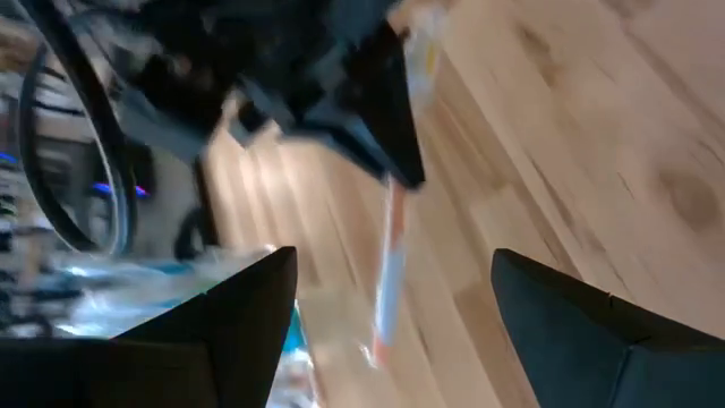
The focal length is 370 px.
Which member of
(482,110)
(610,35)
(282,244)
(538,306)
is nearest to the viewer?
(538,306)

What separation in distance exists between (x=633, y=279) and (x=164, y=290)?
0.37 meters

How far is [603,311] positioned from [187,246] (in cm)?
53.9

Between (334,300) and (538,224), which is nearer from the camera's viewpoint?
(538,224)

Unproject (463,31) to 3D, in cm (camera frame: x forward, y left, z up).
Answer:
(27.4, -7.5, 13.3)

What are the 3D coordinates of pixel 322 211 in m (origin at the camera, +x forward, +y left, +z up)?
(0.380, 0.044, -0.004)

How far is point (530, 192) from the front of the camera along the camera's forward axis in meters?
0.24

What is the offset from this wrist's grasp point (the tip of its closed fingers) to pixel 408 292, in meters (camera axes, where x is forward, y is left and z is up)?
(0.190, -0.025, -0.051)

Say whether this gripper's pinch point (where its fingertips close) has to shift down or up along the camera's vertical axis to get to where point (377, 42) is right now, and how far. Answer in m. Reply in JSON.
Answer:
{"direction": "up", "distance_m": 0.085}

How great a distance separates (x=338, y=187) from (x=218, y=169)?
10.46 inches

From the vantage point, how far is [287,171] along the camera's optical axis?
16.70 inches

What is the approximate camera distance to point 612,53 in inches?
8.17

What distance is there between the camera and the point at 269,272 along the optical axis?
0.09m

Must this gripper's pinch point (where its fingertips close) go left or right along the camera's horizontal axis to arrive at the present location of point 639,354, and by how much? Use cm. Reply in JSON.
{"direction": "right", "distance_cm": 3.3}

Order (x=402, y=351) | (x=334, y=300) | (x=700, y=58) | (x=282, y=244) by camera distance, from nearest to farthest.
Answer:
(x=700, y=58) → (x=402, y=351) → (x=334, y=300) → (x=282, y=244)

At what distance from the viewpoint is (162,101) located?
0.12 meters

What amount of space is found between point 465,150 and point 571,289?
0.667 feet

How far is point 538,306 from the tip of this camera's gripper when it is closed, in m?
0.04

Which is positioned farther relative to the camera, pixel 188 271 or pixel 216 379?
pixel 188 271

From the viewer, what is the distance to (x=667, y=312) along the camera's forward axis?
0.19 m

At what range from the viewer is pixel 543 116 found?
23.3cm

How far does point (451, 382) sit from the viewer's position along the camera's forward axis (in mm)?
269

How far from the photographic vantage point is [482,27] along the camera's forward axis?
264mm

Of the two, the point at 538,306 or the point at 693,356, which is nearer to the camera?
the point at 693,356

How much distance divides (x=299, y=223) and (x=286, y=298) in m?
0.32

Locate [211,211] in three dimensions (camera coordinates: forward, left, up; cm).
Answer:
(54.9, 23.0, -0.6)

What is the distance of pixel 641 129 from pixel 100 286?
0.43m
